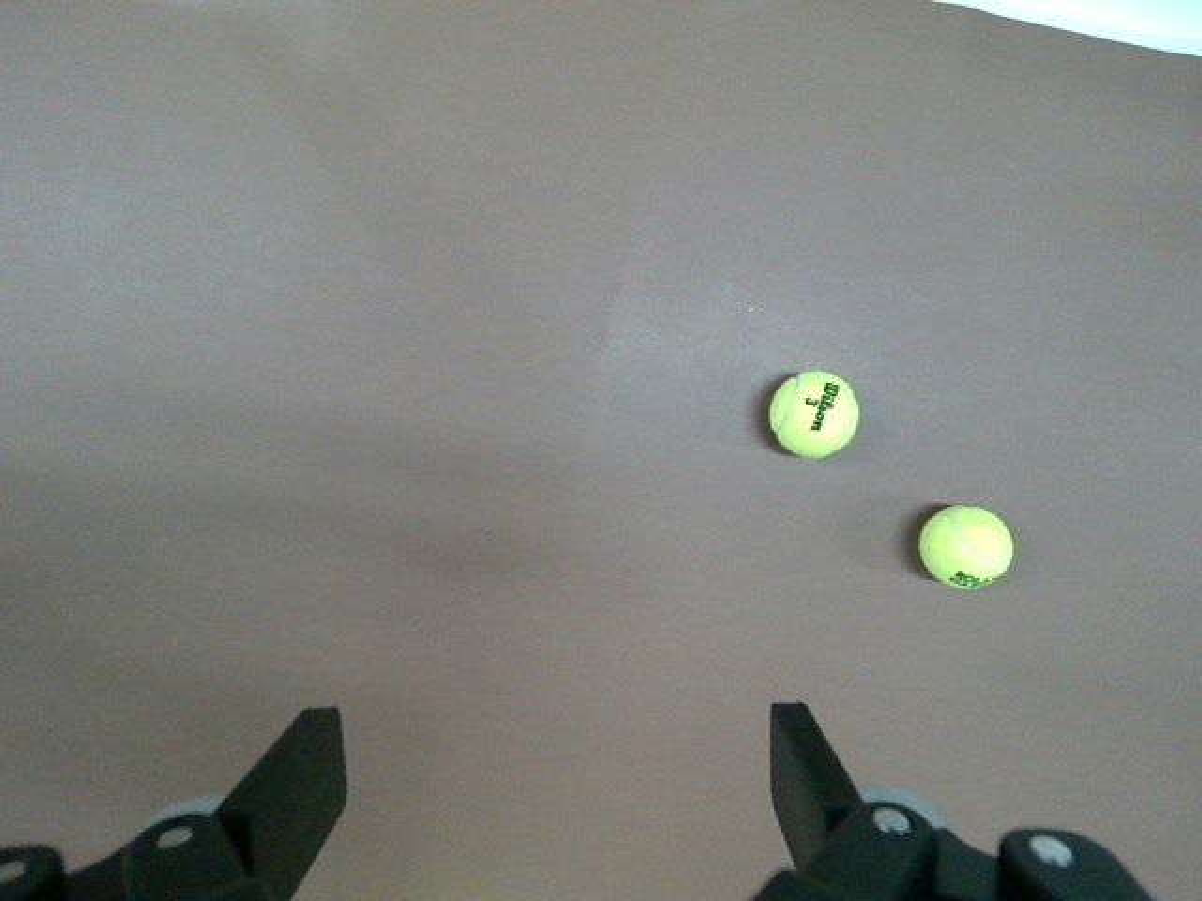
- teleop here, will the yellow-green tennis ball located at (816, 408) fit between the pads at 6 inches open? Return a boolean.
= True
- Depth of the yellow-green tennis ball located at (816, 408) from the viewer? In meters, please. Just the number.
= 0.566
